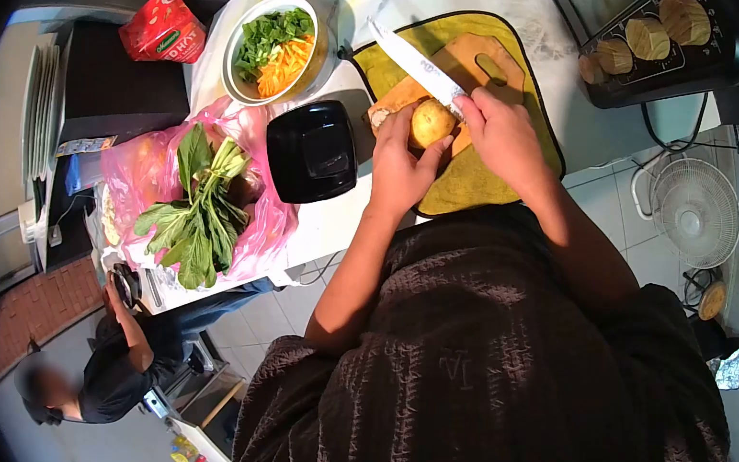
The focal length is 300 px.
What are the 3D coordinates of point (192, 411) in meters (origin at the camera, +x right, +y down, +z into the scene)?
(-1.583, 1.502, 1.836)

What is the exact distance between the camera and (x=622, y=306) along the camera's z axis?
22.0cm

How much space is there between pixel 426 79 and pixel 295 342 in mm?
353

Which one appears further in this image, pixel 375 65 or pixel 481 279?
pixel 375 65

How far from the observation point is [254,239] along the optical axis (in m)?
0.449

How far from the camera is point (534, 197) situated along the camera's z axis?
27.7cm

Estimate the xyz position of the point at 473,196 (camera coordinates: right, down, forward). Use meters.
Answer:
(0.151, -0.051, 0.411)

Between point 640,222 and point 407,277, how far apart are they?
1.404m

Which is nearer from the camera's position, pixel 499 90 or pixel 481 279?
pixel 481 279

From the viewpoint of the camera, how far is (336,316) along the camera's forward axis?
1.194 ft

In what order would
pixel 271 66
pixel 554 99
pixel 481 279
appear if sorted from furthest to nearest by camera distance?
pixel 271 66
pixel 554 99
pixel 481 279

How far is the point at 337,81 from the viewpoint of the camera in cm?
42.5

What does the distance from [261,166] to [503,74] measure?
0.392 meters

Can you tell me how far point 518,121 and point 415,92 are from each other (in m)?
0.167

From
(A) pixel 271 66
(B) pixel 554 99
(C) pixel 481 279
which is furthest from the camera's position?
(A) pixel 271 66

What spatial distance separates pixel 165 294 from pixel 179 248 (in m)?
0.518

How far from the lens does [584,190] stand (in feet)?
4.015

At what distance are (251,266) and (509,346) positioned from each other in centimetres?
45.6

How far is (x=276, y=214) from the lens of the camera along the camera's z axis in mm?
468

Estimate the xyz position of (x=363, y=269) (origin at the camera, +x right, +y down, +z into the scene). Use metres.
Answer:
(-0.007, 0.048, 0.363)

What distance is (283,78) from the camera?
39.2 centimetres

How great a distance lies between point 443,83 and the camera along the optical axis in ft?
0.989
